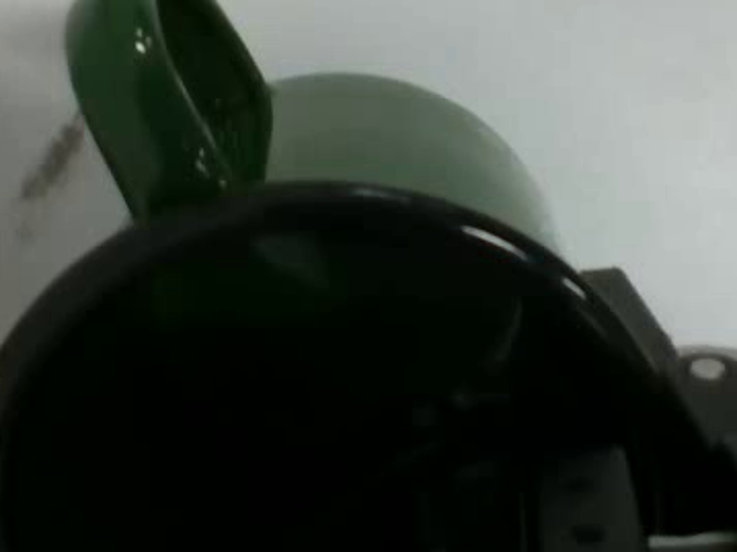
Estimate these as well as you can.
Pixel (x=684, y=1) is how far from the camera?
The depth is 23.9 centimeters.
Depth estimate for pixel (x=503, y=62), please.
24.0 centimeters from the camera.
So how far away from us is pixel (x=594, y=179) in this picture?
24.3 centimeters from the camera.
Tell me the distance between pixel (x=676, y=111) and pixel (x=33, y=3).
I get 12.6 centimeters.
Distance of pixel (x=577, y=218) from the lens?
Looks like 24.4 centimeters.
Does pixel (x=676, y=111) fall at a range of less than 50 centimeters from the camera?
Yep.
